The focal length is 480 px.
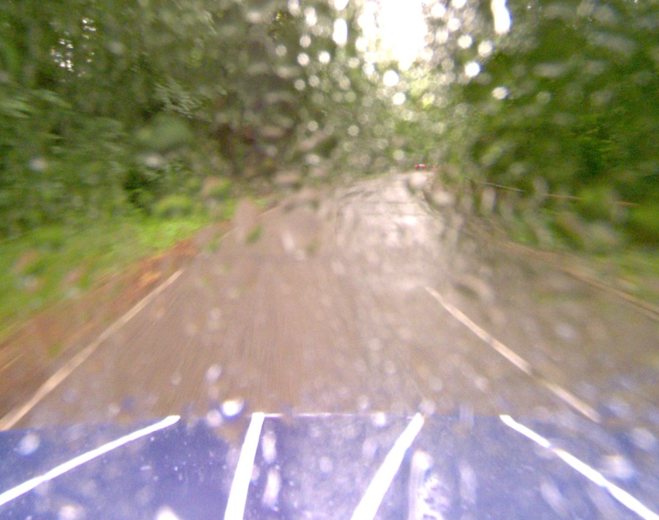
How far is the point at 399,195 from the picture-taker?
22567mm

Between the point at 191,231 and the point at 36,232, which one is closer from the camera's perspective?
the point at 36,232

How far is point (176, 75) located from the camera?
718 inches

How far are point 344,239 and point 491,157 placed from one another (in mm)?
20428

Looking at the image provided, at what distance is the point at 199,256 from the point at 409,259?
389 centimetres

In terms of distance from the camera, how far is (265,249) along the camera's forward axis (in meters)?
9.93

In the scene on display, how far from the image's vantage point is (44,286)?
5.58 m

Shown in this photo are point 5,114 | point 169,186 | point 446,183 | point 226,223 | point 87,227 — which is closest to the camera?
point 5,114

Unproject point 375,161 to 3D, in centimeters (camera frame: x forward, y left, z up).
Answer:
(6984, -632, 1430)

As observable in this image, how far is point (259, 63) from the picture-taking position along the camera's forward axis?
21.5 m

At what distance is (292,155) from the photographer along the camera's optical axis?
34247 mm

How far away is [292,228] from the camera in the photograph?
12247 millimetres

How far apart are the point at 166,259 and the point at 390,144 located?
71.8 metres

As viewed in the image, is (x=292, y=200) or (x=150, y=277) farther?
(x=292, y=200)

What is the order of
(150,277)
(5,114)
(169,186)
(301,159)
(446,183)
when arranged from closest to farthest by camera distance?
(5,114), (150,277), (169,186), (446,183), (301,159)

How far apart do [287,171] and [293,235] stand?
73.1ft

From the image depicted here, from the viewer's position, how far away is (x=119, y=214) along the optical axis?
41.0 ft

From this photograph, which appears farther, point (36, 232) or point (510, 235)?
point (510, 235)

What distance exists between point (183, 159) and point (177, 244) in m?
9.91

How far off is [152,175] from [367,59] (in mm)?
35041

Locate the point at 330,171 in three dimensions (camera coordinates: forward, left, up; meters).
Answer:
(43.60, 0.01, 8.04)

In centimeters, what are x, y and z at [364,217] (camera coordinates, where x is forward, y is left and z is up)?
(1470, -98, 131)

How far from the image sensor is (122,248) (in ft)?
25.8
